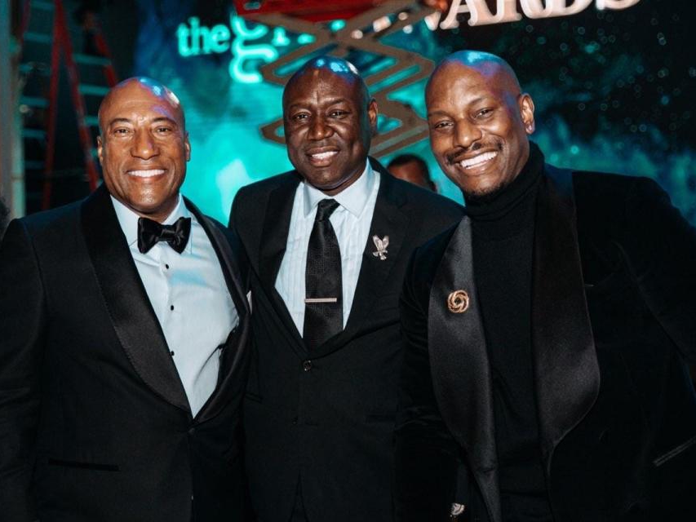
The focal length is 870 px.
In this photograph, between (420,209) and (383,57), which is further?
(383,57)

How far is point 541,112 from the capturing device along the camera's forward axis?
20.0 feet

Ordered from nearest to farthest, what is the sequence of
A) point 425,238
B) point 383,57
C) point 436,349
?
point 436,349
point 425,238
point 383,57

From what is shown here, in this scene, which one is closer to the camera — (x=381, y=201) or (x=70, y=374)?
(x=70, y=374)

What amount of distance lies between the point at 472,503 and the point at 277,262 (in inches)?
35.6

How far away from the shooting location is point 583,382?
5.79ft

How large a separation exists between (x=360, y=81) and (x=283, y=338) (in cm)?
84

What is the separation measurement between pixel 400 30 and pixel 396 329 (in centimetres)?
450

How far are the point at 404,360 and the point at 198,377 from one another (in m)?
0.52

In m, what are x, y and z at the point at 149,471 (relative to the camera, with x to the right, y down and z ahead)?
(-0.48, 0.51, 2.09)

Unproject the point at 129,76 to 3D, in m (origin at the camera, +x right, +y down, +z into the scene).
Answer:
(-1.91, -1.61, 7.59)

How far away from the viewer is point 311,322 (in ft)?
7.91

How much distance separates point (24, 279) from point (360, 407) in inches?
36.6

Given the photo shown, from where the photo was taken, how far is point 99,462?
6.74ft

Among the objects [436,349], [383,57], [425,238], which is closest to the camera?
[436,349]

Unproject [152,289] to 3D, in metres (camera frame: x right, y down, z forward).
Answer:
(-0.49, 0.07, 2.20)

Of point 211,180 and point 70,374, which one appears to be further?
point 211,180

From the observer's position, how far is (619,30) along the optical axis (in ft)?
19.3

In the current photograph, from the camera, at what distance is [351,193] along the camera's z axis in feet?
8.52

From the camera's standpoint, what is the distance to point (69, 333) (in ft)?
6.82

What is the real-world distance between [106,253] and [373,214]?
2.62 ft

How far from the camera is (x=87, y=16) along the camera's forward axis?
25.4 ft

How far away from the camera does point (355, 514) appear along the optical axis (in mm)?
2371
